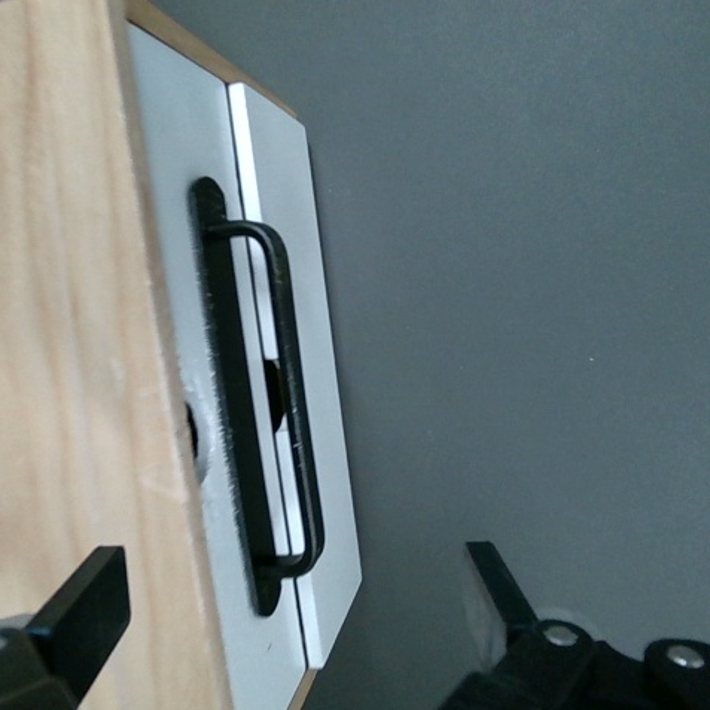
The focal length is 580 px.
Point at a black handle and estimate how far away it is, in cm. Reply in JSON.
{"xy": [271, 566], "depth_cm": 27.9}
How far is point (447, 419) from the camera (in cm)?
40.2
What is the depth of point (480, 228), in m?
0.376
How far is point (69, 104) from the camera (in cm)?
20.6
